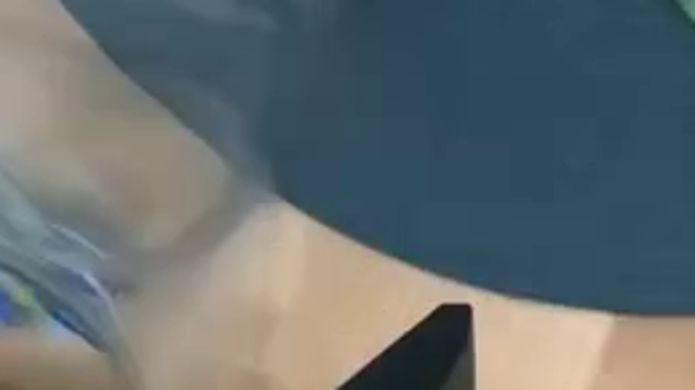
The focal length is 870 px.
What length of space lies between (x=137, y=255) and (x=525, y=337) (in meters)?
0.115

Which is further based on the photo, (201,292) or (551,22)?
(201,292)

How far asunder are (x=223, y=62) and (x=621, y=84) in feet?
0.345

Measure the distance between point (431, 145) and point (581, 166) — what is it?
4.1cm

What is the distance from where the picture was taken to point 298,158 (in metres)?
0.246

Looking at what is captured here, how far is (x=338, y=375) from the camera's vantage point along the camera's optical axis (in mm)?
273

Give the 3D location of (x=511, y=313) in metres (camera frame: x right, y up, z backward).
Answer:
(0.049, -0.035, -0.253)

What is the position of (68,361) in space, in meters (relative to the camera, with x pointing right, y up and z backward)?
(-0.081, -0.050, -0.277)

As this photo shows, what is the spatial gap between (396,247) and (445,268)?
0.049ft

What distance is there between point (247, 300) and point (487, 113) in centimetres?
9.4

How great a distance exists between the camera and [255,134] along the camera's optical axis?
9.69 inches

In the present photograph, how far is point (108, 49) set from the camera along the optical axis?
24.6 cm

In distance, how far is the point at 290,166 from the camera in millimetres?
247

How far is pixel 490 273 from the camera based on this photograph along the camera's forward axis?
24.6cm

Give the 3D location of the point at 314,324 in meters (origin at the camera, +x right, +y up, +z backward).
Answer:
(-0.009, -0.039, -0.267)

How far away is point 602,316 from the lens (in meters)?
0.246

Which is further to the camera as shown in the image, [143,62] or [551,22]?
[143,62]

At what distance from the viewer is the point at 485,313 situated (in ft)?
0.835

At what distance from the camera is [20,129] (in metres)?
0.262

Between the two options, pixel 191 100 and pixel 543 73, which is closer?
pixel 543 73

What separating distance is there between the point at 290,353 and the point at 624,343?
0.334ft
